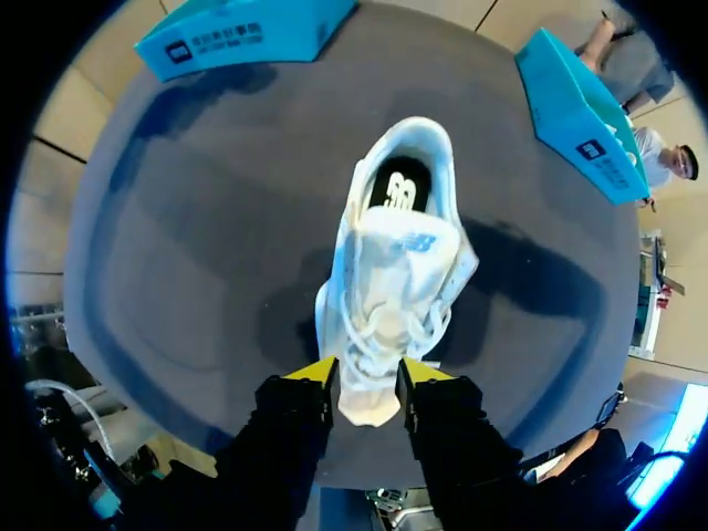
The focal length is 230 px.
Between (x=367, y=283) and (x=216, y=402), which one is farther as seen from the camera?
(x=216, y=402)

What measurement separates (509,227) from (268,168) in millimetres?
327

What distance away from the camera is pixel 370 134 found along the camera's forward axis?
257mm

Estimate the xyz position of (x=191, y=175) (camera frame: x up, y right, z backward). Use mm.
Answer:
(131, -240, -226)

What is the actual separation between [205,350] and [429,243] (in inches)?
11.22

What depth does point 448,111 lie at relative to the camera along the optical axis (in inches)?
10.70

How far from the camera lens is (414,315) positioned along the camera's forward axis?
16.0 centimetres

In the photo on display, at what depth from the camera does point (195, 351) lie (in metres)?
0.226

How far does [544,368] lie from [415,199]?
361mm

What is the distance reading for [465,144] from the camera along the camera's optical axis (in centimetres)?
27.4

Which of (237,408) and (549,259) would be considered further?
(549,259)

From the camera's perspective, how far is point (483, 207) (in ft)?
0.906

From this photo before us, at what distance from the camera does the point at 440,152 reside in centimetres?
16.0

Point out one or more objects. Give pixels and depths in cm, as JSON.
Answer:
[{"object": "sneaker", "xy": [391, 289], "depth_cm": 15.7}]

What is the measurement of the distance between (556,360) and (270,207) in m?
0.514

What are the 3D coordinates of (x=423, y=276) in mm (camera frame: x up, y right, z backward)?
(-3, 35, -152)

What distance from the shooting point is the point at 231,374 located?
0.233m

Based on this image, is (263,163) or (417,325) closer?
(417,325)
